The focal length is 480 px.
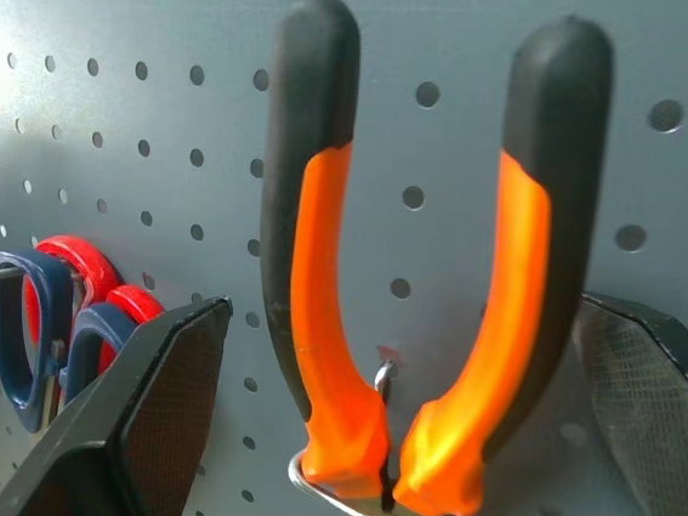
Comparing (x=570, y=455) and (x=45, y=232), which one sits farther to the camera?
(x=45, y=232)

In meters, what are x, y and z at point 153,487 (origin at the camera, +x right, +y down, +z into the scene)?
(-0.027, 0.033, 0.067)

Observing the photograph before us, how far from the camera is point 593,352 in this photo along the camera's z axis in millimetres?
87

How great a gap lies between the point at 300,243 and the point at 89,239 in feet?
0.51

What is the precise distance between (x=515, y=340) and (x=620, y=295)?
4.9 centimetres

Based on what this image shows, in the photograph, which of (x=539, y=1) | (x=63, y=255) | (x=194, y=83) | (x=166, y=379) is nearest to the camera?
(x=166, y=379)

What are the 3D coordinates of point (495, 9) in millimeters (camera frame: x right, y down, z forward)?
(31, -52, 99)

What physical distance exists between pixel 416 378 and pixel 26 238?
7.50 inches

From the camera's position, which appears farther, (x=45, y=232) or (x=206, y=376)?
(x=45, y=232)

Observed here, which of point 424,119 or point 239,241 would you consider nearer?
point 424,119

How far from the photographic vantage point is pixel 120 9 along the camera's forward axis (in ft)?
0.49

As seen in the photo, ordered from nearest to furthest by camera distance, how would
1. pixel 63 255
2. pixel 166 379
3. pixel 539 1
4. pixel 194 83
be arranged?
pixel 166 379, pixel 539 1, pixel 194 83, pixel 63 255

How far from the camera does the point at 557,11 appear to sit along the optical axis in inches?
3.67

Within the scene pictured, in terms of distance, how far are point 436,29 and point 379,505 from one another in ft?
0.34

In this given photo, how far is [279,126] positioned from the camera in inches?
2.44

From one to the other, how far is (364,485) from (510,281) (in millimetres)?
56

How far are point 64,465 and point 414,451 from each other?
0.178 feet

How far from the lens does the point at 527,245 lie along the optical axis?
0.06m

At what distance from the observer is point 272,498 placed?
0.554ft

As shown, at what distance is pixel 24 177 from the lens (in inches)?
8.05

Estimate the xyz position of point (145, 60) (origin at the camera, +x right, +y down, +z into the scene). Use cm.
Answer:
(-6.2, -6.1, 15.0)

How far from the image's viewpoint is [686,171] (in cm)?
9.1

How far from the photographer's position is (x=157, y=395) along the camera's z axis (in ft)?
0.23
